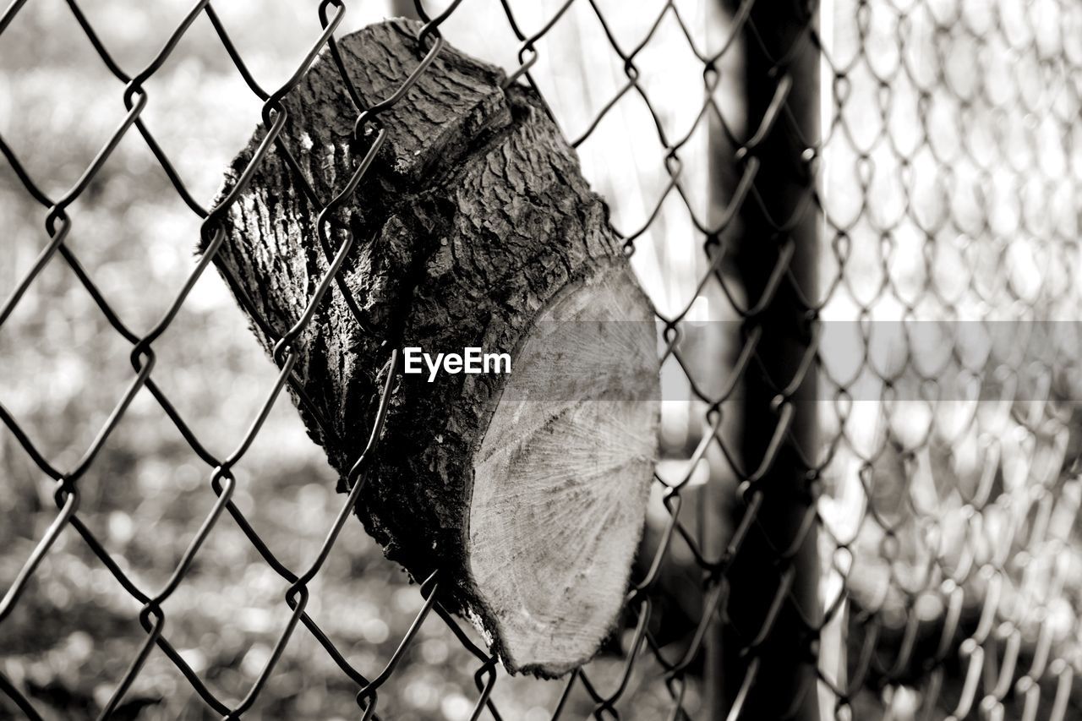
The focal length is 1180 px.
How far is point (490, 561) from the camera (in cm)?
40.6
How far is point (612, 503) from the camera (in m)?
0.445
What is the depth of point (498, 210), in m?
0.402
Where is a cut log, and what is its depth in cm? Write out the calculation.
Position in the image: (463, 286)
Opposite edges: (344, 37), (587, 659)
Size in the image = sqrt((587 - 344)^2 + (659 - 37)^2) = 668 px
True size ≈ 23.0 cm
Depth = focal length * true size / size in the image = 1180 * 23.0 / 668 = 40.6 cm
